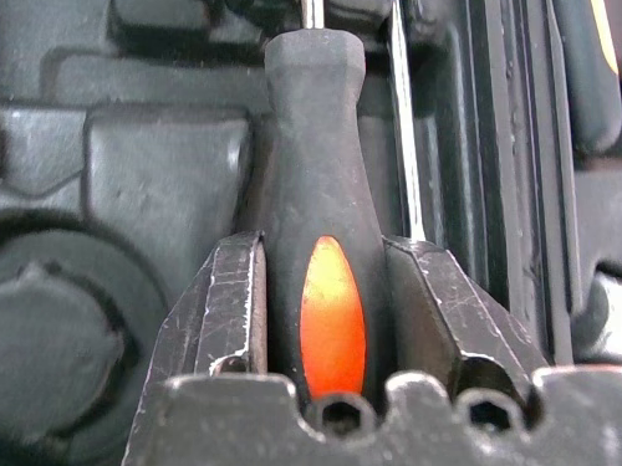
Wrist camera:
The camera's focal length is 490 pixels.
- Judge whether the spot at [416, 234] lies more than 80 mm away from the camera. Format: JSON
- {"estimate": true}
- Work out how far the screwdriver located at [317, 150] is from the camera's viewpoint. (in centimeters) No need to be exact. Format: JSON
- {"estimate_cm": 9}
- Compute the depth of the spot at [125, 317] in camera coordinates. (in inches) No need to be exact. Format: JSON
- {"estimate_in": 4}
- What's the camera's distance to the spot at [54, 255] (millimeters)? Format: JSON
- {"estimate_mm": 92}
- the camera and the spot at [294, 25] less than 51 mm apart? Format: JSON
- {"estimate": false}
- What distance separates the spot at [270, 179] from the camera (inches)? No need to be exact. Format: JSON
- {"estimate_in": 4}
